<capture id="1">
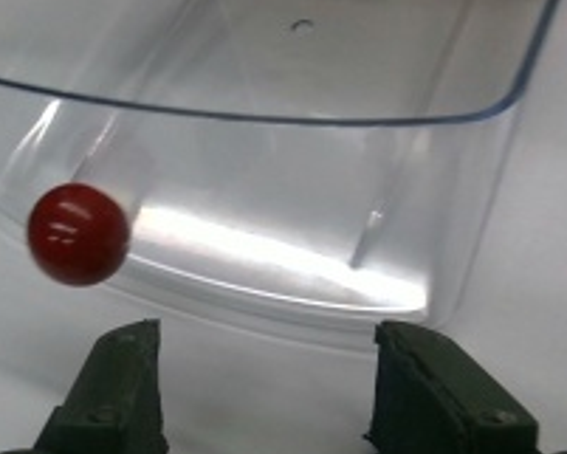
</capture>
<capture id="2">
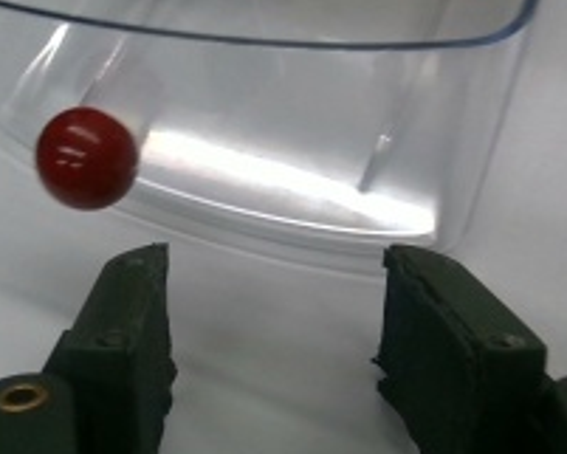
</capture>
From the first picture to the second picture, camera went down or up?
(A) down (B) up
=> (A)
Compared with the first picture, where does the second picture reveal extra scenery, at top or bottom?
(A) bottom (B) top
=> (A)
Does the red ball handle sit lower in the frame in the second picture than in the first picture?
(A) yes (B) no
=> (B)
